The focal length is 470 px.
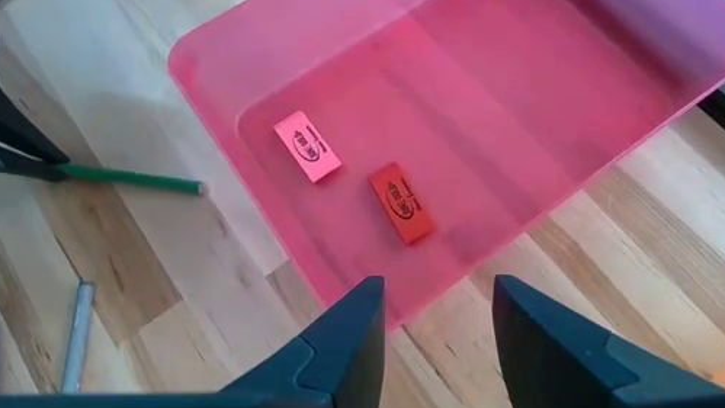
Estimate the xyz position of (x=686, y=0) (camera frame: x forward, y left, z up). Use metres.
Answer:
(0.249, -0.180, 0.113)

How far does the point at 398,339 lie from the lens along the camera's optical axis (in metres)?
0.256

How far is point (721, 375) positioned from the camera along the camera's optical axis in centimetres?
22.9

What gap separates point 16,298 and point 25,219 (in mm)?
49

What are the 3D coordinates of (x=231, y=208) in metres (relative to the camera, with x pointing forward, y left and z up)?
(0.295, 0.079, -0.003)

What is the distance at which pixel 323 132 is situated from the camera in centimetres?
30.6

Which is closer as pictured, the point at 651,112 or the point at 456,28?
the point at 651,112

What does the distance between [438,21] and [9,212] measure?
303 mm

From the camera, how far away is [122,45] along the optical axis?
13.81 inches

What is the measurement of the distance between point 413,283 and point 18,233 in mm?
245

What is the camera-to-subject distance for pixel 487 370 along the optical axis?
0.244 metres

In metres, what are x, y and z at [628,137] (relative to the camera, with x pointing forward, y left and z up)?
(0.280, -0.164, 0.041)

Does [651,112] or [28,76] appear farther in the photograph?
[28,76]

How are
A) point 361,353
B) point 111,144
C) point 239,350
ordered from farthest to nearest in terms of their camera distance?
point 111,144, point 239,350, point 361,353

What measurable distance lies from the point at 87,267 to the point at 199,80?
0.130 meters

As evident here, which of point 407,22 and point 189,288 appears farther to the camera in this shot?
point 407,22

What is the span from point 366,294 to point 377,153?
209mm

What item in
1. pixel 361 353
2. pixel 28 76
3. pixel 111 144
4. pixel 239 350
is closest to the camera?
pixel 361 353

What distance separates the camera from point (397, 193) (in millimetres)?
277

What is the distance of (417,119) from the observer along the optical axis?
301 mm

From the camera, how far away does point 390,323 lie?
0.257 metres

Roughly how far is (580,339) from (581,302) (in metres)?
0.202

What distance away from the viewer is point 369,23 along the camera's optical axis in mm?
327
